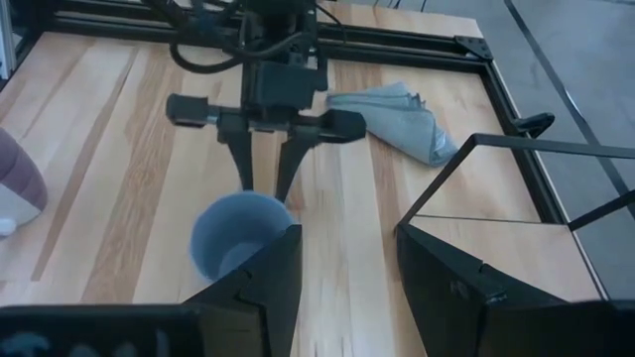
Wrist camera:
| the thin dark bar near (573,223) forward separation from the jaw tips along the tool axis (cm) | 23.3 |
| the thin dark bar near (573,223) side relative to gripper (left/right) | right |
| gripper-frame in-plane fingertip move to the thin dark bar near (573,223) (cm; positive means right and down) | (28.3, 12.1) |
